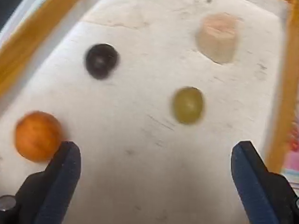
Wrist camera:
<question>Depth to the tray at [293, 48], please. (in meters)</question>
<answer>It's roughly 0.230m from the lens.</answer>
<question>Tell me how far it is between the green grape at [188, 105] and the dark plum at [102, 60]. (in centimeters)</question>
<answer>Around 6.9cm, point to point.</answer>
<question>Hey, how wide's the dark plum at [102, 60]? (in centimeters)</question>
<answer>Close to 2.5cm.</answer>
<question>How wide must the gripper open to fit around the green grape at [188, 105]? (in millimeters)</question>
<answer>Around 24mm across.</answer>
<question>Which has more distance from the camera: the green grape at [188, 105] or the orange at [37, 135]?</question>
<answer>That's the green grape.</answer>
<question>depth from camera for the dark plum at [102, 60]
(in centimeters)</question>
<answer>20.6cm from the camera.</answer>
